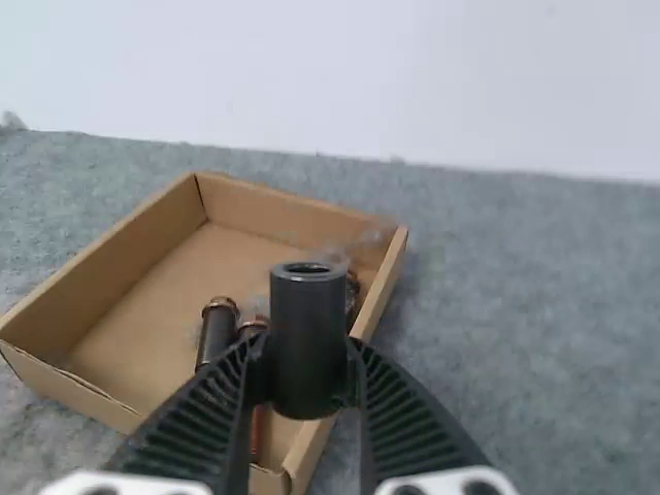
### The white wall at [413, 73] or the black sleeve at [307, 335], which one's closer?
the black sleeve

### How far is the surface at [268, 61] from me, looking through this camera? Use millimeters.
356 millimeters

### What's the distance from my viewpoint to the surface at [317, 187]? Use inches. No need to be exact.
14 inches

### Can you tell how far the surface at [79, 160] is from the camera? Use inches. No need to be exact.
16 inches

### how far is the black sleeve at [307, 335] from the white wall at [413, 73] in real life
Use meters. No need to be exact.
0.28 meters

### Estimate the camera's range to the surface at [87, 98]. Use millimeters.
405 millimeters

